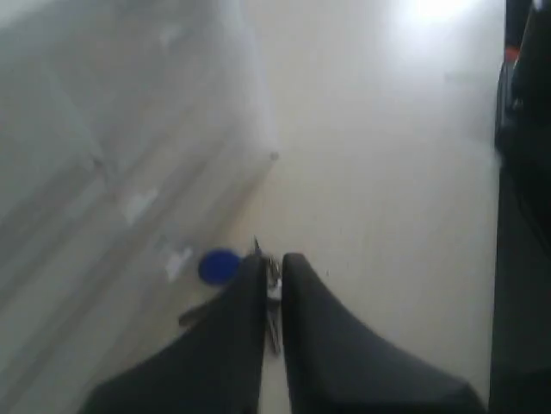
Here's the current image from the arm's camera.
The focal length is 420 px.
point <337, 279> range from camera (cm)	31.3
point <253, 132> z-depth (cm)	43.5
point <399, 197> vs point <458, 78> closest	point <399, 197>
farther from lens, point <447, 112> or point <122, 349>	point <447, 112>
lens-to-point <285, 109> distance (cm)	46.0
point <122, 349> / point <399, 197> distance (cm)	24.4
